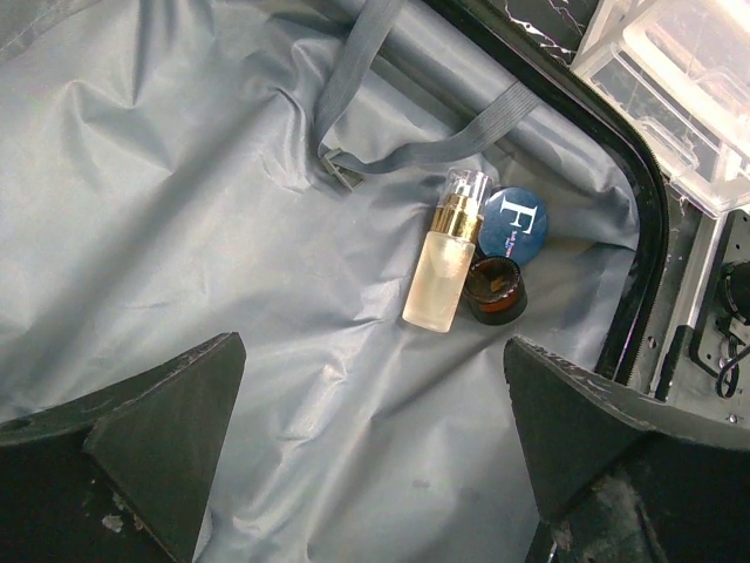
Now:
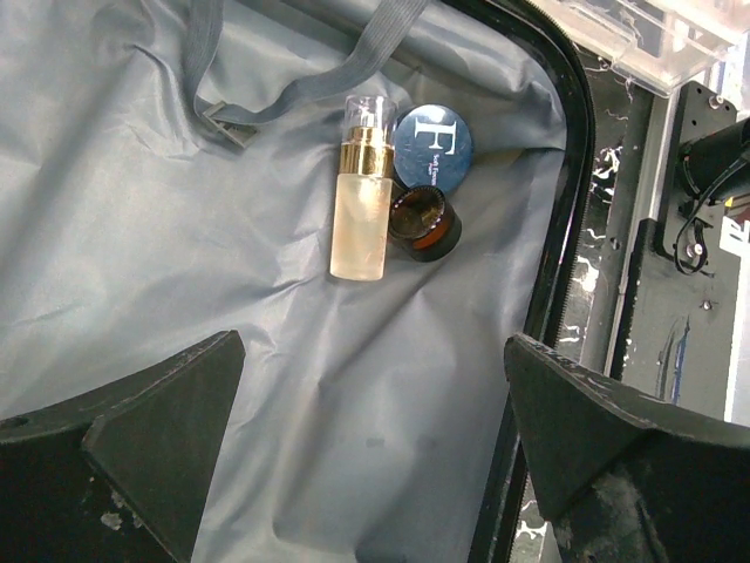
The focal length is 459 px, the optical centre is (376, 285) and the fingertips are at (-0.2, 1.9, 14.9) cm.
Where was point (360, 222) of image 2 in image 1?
[440, 277]
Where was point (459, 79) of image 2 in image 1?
[549, 171]
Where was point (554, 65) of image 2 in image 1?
[638, 176]
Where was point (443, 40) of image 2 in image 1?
[545, 137]
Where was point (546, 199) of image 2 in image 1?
[614, 291]
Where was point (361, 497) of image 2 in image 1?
[397, 536]
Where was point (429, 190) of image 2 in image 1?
[504, 261]
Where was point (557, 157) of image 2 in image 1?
[628, 256]
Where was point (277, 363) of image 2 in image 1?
[343, 390]
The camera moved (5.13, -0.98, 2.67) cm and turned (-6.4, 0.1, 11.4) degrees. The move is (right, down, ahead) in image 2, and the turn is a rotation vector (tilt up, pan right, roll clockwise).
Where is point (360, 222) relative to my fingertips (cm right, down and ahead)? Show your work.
In image 1: (440, 277)
Lens distortion: small
With the camera's turn undone = (440, 277) rotated by (6.4, -0.1, -11.4) degrees = (432, 213)
Shift in x = 432 - 360 = 72 px
Pixels from centre = 432 - 376 = 56 px
Depth = (focal length × move right - pixels from centre × move ahead) / shift = (459 × 5.13 - 56 × 2.67) / 72 = (2354.67 - 149.52) / 72 = 2205.15 / 72 = 30.6 cm
Right of the camera = (x - centre x) × depth / focal length = (360 - 376) × 30.6 / 459 = -1.1 cm
Down from the camera = (y - centre y) × depth / focal length = (222 - 285) × 30.6 / 459 = -4.2 cm
From the fingertips = (right, down, depth) - fingertips = (-1.1, -4.2, 30.6) - (-0.2, 1.9, 14.9) = (-0.9, -6.1, 15.7) cm
Between the fingers? no
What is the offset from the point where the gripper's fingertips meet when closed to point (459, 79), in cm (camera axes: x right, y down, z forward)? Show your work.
In image 1: (549, 171)
Lens distortion: small
With the camera's turn undone = (549, 171) rotated by (6.4, -0.1, -11.4) degrees = (523, 81)
Shift in x = 523 - 459 = 64 px
Pixels from centre = 523 - 376 = 147 px
Depth = (focal length × move right - pixels from centre × move ahead) / shift = (459 × 5.13 - 147 × 2.67) / 64 = (2354.67 - 392.49) / 64 = 1962.18 / 64 = 30.7 cm
Right of the camera ≈ 5.6 cm
Down from the camera ≈ -13.9 cm
From the fingertips = (right, down, depth) - fingertips = (5.6, -13.9, 30.7) - (-0.2, 1.9, 14.9) = (5.8, -15.8, 15.8) cm
Between the fingers? no
